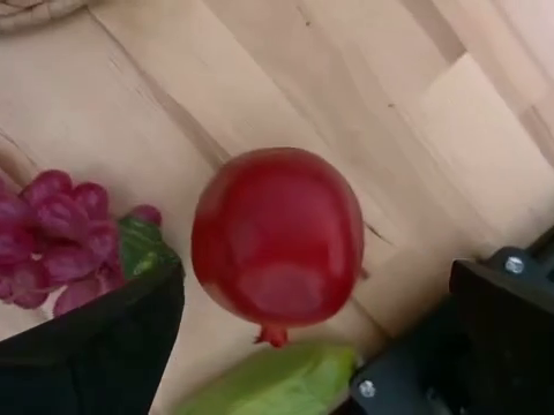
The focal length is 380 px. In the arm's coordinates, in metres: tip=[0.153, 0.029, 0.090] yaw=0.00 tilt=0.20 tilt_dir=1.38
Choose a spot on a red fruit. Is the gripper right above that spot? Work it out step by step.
Red fruit: at (277, 236)
Going straight down, the gripper lands at: (313, 248)
Error right in the picture: about -0.013 m
Error up in the picture: about 0.005 m
Picture right, in the arm's axes = (cos(yaw), sin(yaw)) = (cos(0.00), sin(0.00)) = (1.000, 0.000)
Picture up, in the arm's axes = (-sin(yaw), cos(yaw)) = (0.000, 1.000)
Move = error right * picture right + error up * picture up = -0.013 * (1.000, 0.000) + 0.005 * (0.000, 1.000) = (-0.013, 0.005) m
New position = tip + move = (0.153, 0.029) + (-0.013, 0.005) = (0.140, 0.034) m
Distance to move = sqrt((-0.013)^2 + 0.005^2) = 0.014 m
Lined up (within 0.02 m)? 0.014 < 0.02, so yes
